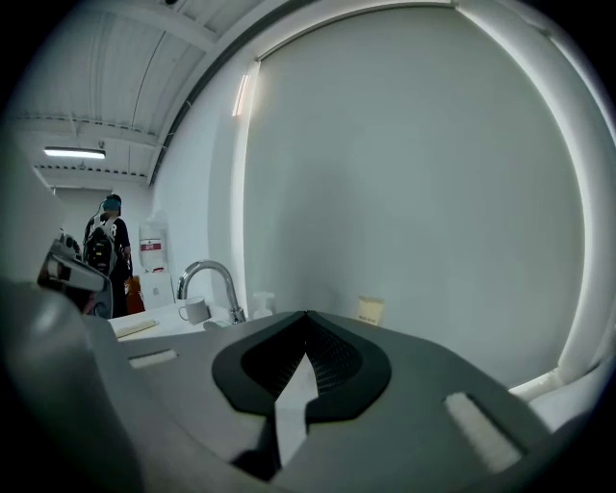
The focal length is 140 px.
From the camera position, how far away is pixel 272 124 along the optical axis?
22.32 inches

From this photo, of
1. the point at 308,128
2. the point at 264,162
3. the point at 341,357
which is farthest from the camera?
the point at 264,162

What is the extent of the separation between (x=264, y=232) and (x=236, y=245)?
17.9cm

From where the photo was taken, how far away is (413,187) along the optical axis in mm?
334

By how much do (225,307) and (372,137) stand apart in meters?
0.868

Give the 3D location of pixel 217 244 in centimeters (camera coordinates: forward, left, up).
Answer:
(56.7, 39.6, -0.8)

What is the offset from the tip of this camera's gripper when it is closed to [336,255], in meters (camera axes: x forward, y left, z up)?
(0.335, -0.092, 0.012)

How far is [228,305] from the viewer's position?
0.584 m

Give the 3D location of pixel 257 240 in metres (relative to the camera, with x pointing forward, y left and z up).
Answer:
(0.604, 0.220, 0.009)

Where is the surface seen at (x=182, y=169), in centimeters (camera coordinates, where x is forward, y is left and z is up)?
(81.5, 94.5, 54.1)

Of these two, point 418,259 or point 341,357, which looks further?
point 418,259

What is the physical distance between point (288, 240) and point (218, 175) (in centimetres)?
45.1

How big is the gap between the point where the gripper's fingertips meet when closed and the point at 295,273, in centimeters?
41.3

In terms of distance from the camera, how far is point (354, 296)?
0.416 metres

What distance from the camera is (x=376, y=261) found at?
387 mm

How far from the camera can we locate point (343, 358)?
0.199ft

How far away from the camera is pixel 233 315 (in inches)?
13.90

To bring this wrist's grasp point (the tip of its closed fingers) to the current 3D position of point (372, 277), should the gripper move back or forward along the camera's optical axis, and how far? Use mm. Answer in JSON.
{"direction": "forward", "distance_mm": 285}

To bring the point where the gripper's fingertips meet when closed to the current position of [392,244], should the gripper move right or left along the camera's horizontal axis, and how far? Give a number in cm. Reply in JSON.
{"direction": "right", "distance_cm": 23.5}

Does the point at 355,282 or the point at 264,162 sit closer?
the point at 355,282

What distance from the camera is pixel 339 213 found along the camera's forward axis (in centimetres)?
43.5

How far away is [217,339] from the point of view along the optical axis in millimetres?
54

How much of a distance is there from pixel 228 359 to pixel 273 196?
572mm

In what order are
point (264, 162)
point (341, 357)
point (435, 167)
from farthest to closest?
point (264, 162)
point (435, 167)
point (341, 357)

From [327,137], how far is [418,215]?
1.280 feet

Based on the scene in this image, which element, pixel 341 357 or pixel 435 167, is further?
pixel 435 167

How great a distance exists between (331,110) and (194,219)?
780 mm
